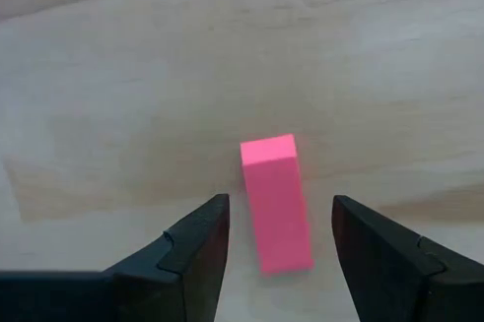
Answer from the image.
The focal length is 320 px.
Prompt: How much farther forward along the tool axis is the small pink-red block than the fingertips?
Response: The small pink-red block is 0.6 cm ahead.

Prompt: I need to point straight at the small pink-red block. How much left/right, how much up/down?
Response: 0.6 cm to the left and 0.7 cm up should do it.

